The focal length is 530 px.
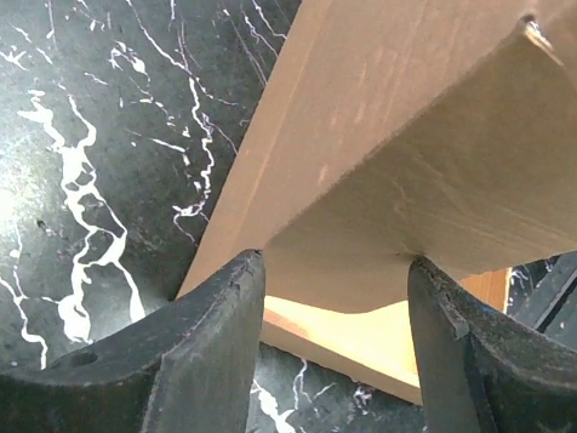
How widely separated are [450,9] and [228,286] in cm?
7.4

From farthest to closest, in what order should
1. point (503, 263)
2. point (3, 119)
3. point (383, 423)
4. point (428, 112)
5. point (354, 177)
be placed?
1. point (383, 423)
2. point (3, 119)
3. point (503, 263)
4. point (354, 177)
5. point (428, 112)

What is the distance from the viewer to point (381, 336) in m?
0.33

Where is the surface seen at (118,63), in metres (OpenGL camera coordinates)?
(-0.087, 0.079, -0.277)

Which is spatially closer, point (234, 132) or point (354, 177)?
point (354, 177)

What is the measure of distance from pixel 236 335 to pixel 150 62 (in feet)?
0.70

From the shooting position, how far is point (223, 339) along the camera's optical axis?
0.333ft

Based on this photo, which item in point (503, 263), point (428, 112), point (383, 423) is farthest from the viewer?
point (383, 423)

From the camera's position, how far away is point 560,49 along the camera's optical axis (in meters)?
0.07

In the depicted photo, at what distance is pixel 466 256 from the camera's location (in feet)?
0.45

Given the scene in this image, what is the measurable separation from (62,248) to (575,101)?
0.751 feet

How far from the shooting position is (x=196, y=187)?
28.9cm

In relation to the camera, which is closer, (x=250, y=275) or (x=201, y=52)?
(x=250, y=275)

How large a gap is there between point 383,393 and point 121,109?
0.23 m

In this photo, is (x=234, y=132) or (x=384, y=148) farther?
(x=234, y=132)

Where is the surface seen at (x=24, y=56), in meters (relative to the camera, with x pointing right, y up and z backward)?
(-0.122, 0.075, -0.254)

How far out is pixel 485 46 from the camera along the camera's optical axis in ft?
0.26

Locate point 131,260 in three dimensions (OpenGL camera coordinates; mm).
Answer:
(-75, -21, -265)

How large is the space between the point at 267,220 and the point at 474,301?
0.282ft

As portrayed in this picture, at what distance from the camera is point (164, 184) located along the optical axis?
279mm

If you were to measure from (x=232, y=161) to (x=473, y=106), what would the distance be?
226 millimetres

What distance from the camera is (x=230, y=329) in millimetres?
108

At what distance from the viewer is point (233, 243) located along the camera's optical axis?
212 millimetres
